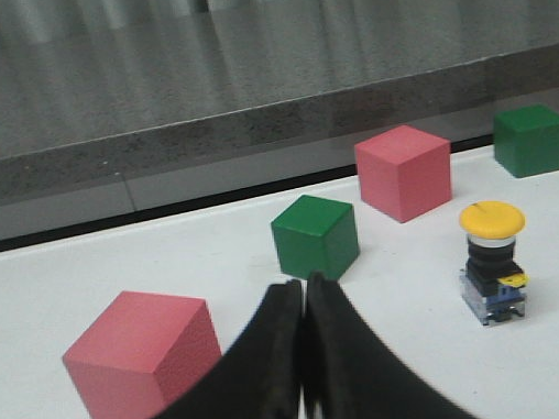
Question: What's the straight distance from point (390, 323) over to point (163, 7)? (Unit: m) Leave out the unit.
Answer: 0.907

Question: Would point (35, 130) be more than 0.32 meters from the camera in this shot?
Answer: yes

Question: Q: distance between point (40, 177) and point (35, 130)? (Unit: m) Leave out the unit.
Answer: 0.073

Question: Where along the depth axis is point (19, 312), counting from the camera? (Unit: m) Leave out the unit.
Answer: 0.464

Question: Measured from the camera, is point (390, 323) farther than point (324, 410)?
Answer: yes

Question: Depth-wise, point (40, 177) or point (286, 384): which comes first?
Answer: point (286, 384)

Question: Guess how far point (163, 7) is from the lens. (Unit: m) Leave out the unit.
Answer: 1.074

